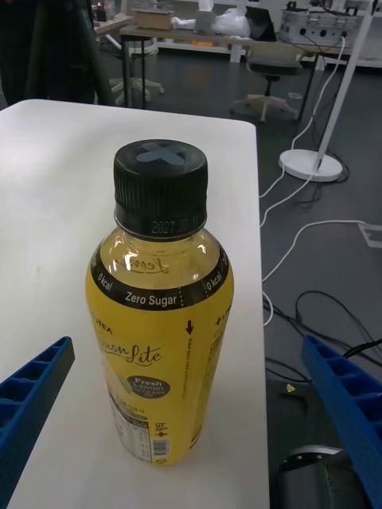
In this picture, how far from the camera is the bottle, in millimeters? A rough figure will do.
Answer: 107
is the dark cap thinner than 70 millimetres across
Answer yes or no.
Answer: yes
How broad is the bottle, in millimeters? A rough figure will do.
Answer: 57
